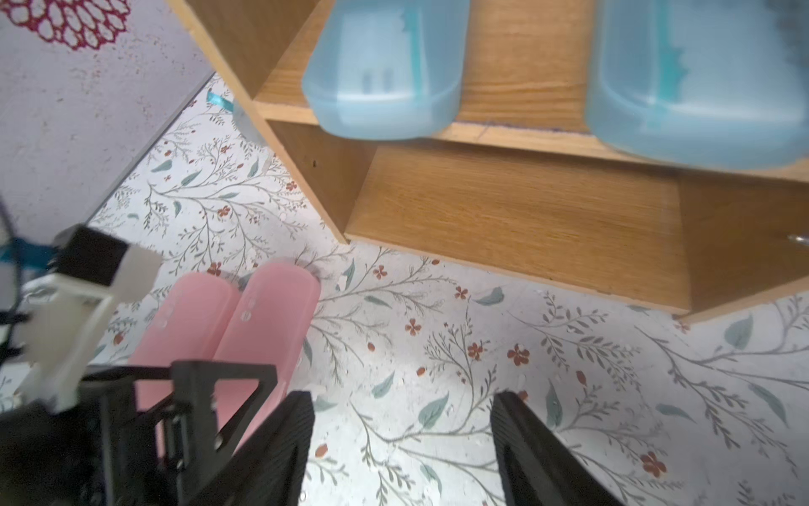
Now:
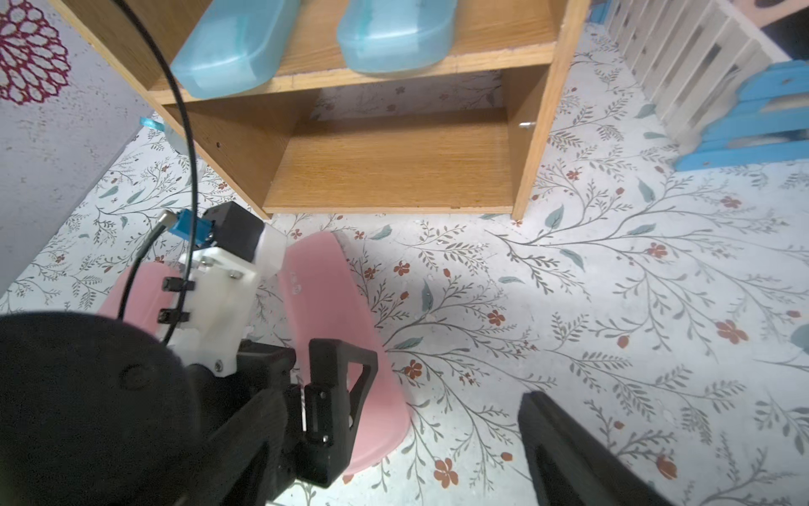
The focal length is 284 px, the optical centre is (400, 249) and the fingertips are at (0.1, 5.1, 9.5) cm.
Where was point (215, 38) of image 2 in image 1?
[370, 46]
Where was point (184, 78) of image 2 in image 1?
[320, 107]
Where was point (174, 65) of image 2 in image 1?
[307, 83]
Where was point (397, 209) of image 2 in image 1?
[520, 274]
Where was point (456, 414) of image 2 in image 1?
out of view
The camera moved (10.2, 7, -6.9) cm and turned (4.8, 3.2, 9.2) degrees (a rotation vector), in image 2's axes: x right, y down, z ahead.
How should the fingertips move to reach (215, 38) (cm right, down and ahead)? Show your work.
Same point in image 1: (370, 46)
Lens distortion: small
Corrected for the turn = (370, 46) rotated by (-4.8, -3.2, -9.2) degrees = (327, 86)
Shift in x = 327 - 215 = 112 px
Pixels from centre = 327 - 400 = -73 px
Depth = (focal length * move right - pixels from centre * move ahead) / shift = (284 * 10.2 - (-73) * (-6.9)) / 112 = (2896.8 - 503.7) / 112 = 2393.1 / 112 = 21.4 cm
Right of the camera ~ -14.1 cm
Down from the camera ~ -14.9 cm
From the fingertips = (right, down, depth) - fingertips = (-14.1, -14.9, 21.4) - (0.1, 5.1, 9.5) = (-14.2, -20.0, 11.9) cm
Between the fingers? no
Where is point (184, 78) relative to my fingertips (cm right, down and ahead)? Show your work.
Same point in image 1: (320, 107)
Lens distortion: small
Corrected for the turn = (320, 107) rotated by (-4.8, -3.2, -9.2) degrees = (286, 149)
Shift in x = 286 - 184 = 102 px
Pixels from centre = 286 - 400 = -114 px
Depth = (focal length * move right - pixels from centre * move ahead) / shift = (284 * 10.2 - (-114) * (-6.9)) / 102 = (2896.8 - 786.6) / 102 = 2110.2 / 102 = 20.7 cm
Right of the camera ~ -15.8 cm
Down from the camera ~ -11.7 cm
From the fingertips = (right, down, depth) - fingertips = (-15.8, -11.7, 20.7) - (0.1, 5.1, 9.5) = (-15.9, -16.8, 11.2) cm
Between the fingers? no
